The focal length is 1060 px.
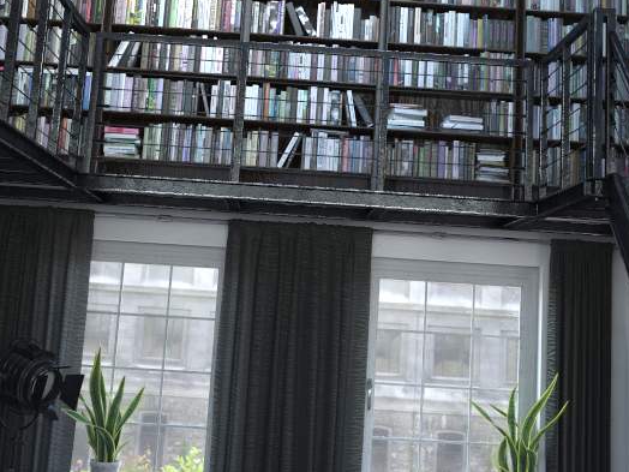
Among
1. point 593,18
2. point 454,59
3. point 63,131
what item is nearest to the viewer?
point 593,18

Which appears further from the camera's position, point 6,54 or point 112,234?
point 112,234

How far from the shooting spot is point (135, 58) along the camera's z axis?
6.82 meters

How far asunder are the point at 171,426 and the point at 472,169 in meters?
2.54

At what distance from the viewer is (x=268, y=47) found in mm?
6139

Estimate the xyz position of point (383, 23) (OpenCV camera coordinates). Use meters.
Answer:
(0.47, -1.44, 7.12)

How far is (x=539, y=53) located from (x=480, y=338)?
6.27 feet

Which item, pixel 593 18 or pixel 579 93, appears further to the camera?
pixel 579 93

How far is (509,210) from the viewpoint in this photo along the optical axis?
6127 millimetres

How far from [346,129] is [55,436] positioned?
2639 mm

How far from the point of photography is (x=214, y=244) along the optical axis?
6.99 meters

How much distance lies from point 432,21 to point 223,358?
8.38 ft

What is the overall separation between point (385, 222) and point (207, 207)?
118 centimetres

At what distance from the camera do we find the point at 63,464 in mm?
6762

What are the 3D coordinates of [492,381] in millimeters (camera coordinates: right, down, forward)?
(1167, 940, 7129)

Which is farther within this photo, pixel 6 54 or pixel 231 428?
pixel 231 428

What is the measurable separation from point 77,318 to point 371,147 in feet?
7.06

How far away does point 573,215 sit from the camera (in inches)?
242

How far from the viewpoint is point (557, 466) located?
6837 millimetres

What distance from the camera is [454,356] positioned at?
23.4ft

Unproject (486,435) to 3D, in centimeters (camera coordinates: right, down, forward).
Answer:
(112, 128, 710)

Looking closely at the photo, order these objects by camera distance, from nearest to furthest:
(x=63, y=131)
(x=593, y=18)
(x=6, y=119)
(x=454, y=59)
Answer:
(x=6, y=119), (x=593, y=18), (x=454, y=59), (x=63, y=131)

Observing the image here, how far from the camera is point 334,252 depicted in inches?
271
